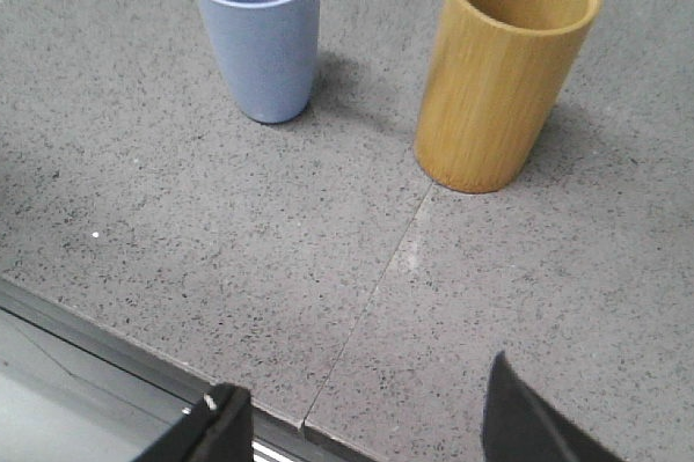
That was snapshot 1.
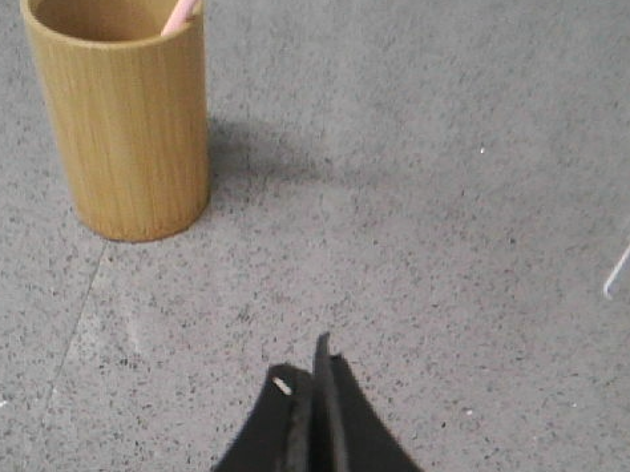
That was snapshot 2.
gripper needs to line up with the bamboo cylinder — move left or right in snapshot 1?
right
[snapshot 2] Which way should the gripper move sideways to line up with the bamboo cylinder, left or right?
left
